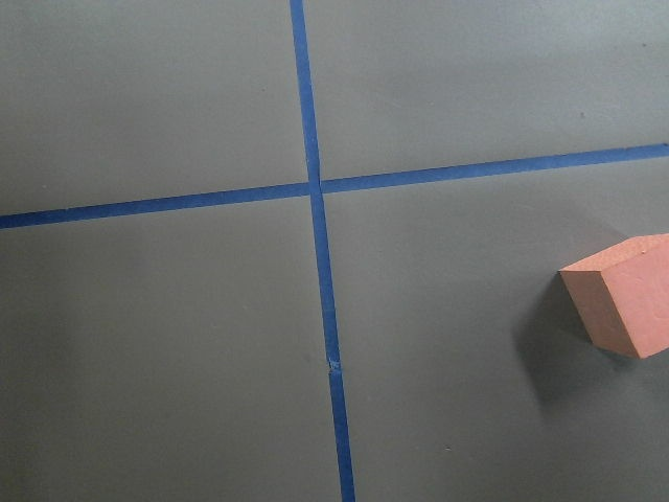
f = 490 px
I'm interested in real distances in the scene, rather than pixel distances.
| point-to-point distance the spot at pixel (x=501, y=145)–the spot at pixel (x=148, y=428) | 33.6 cm. |
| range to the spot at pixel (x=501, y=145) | 36.4 cm. |
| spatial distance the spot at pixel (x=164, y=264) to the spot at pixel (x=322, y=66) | 19.0 cm. |
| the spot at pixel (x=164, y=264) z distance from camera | 36.4 cm. |
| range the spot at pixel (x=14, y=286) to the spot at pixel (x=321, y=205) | 23.9 cm. |
